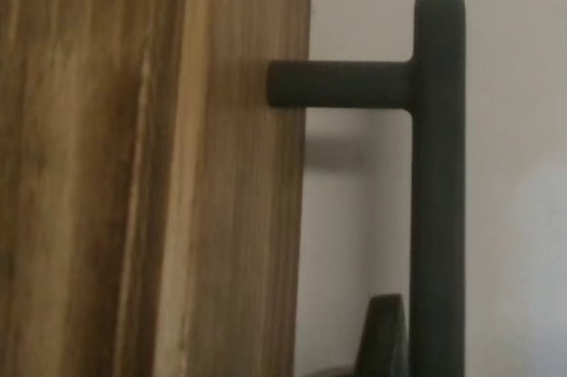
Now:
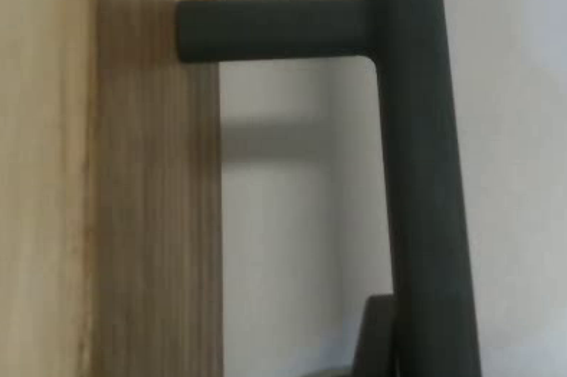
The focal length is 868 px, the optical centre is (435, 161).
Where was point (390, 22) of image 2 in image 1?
moved
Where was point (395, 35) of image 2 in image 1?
moved
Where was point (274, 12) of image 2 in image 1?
moved
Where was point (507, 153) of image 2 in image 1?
out of view
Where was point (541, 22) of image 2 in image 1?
out of view
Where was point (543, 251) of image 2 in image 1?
out of view
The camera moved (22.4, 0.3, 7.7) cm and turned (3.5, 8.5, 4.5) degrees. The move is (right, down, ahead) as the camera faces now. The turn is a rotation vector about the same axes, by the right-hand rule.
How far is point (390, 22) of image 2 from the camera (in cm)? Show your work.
In image 1: it moved, so can't triangulate
Depth ≈ 15.7 cm
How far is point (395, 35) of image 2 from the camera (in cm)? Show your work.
In image 1: it moved, so can't triangulate
Depth ≈ 15.6 cm
